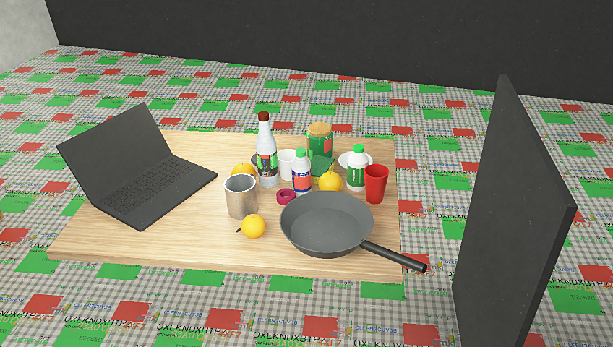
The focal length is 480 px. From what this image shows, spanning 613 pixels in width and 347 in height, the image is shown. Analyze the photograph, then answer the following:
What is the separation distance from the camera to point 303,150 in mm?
1312

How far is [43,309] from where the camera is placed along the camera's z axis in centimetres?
195.9

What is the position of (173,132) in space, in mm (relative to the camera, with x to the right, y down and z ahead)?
(-466, -143, 1683)

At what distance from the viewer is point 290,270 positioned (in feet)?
3.788

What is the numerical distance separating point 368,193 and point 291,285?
85.7cm

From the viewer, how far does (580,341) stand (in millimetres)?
1782

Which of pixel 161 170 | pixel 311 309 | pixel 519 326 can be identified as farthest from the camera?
pixel 311 309

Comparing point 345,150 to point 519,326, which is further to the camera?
point 345,150

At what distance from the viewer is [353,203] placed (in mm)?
1293

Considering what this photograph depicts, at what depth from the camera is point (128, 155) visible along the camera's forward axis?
4.715 ft

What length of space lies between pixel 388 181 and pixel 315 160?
0.748 feet

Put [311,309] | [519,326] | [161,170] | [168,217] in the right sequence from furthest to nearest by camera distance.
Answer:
[311,309], [161,170], [168,217], [519,326]

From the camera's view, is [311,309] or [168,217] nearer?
[168,217]

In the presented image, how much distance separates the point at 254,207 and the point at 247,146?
35.9 cm

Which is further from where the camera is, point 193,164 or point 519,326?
point 193,164

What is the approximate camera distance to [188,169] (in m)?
1.475

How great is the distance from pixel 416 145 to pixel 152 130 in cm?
181.2

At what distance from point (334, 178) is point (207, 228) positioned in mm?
370

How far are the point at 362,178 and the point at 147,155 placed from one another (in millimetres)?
665

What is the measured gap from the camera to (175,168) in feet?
4.856

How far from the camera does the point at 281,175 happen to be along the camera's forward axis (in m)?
1.435

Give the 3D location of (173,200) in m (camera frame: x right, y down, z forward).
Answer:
(-0.376, 0.076, 1.352)

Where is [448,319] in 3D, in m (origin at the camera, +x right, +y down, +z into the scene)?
(0.556, 0.570, 1.876)
